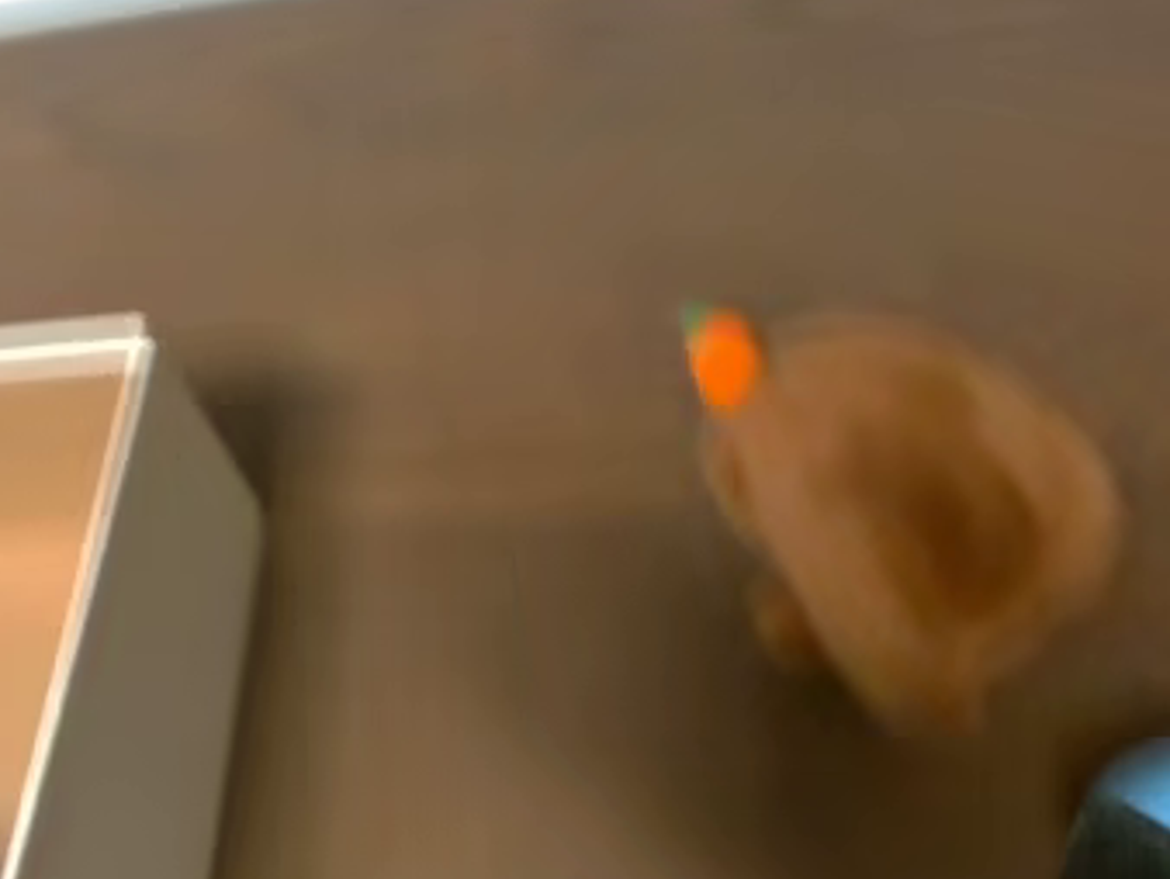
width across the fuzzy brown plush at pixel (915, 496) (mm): 99
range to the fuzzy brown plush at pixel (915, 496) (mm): 275
